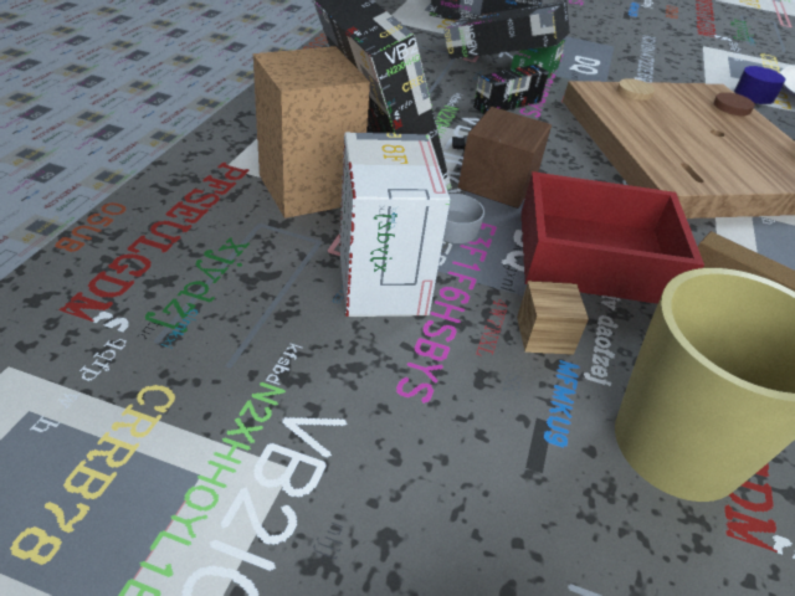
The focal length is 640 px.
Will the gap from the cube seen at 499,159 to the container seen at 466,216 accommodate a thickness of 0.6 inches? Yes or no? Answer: Yes
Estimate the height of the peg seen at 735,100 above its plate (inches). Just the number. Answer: 0.3
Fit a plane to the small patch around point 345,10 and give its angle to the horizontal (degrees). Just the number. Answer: 22
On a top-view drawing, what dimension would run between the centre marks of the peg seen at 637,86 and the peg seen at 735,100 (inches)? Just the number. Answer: 3.8
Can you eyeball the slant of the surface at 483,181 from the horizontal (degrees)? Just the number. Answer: 90
